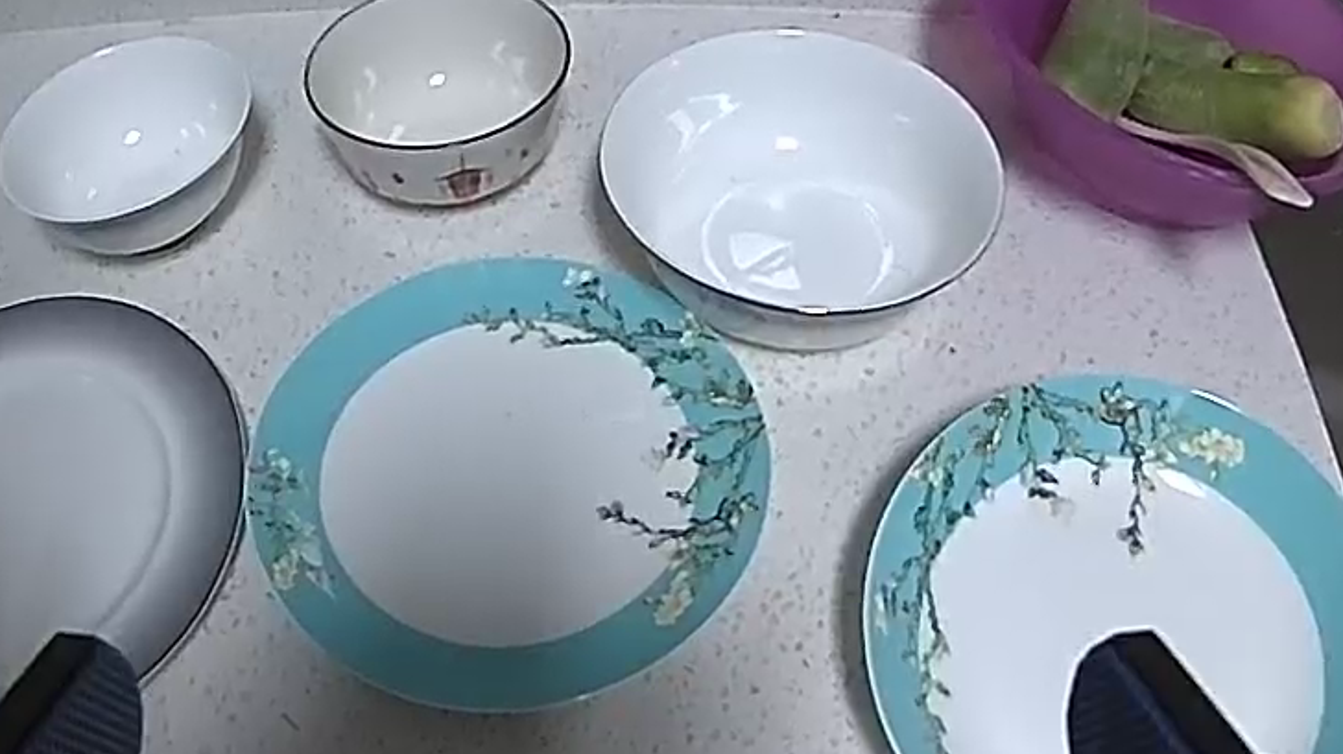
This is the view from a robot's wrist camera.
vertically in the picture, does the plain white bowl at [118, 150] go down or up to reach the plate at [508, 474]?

Down

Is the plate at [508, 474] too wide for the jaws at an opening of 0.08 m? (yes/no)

Yes

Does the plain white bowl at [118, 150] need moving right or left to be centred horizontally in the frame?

Right

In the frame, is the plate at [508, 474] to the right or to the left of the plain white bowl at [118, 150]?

Right

